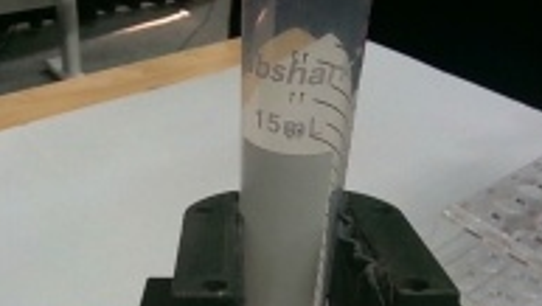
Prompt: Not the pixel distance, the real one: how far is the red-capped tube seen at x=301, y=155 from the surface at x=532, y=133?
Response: 524 mm

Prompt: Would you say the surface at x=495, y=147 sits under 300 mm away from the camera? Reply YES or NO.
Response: NO

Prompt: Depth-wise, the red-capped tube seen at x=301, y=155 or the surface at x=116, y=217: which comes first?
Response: The red-capped tube seen at x=301, y=155

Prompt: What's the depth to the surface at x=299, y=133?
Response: 81 mm

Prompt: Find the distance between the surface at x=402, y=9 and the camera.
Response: 1205 mm

